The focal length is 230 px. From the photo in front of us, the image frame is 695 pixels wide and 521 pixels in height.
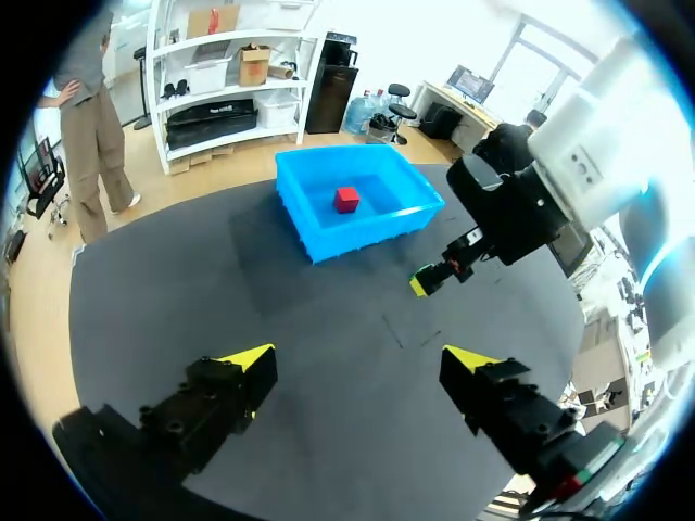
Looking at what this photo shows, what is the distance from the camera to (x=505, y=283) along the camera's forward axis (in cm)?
39.8

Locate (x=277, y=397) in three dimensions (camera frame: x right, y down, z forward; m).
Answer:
(-0.086, 0.141, 0.204)

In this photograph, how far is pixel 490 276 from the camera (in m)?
0.394

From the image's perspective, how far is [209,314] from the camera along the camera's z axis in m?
0.225

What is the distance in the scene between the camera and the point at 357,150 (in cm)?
36.2

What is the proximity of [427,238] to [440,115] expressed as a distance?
2.560 m

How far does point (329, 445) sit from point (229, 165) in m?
1.681

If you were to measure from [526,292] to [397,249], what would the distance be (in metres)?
0.330

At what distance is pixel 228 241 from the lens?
281 mm

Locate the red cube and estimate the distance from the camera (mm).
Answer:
(348, 198), 336 mm

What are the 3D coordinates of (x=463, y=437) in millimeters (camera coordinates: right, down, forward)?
(143, 235, 221)

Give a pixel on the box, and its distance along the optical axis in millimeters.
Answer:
(325, 232), 243 millimeters

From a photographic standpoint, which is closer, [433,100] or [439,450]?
[439,450]

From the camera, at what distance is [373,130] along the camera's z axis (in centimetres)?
176.7

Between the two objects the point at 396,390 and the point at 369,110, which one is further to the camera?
the point at 369,110

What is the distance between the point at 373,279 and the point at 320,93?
5.918 ft

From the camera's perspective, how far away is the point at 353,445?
0.195 metres

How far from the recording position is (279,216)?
12.84 inches
